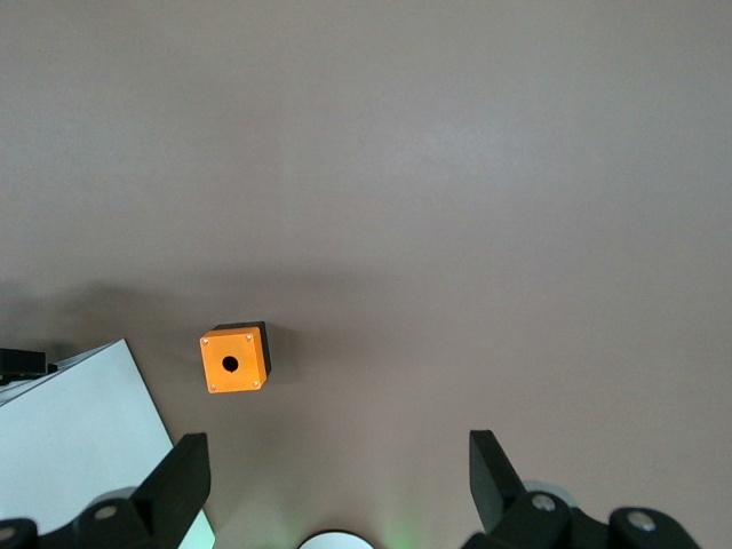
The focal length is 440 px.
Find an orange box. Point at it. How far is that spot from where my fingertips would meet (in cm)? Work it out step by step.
Where the fingertips would meet: pixel (339, 437), depth: about 16.4 cm
Orange box: pixel (235, 349), depth: about 58.1 cm
Forward = object depth - fingertip depth = 58.1 - 16.4 = 41.7 cm
Right of the fingertips: about -16.5 cm
Down from the fingertips: about 3.6 cm
Total distance = sqrt(forward^2 + right^2 + down^2) = sqrt(41.7^2 + (-16.5)^2 + 3.6^2) = 45.0 cm
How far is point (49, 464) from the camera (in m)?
0.456
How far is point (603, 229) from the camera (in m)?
0.595
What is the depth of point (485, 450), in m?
0.132
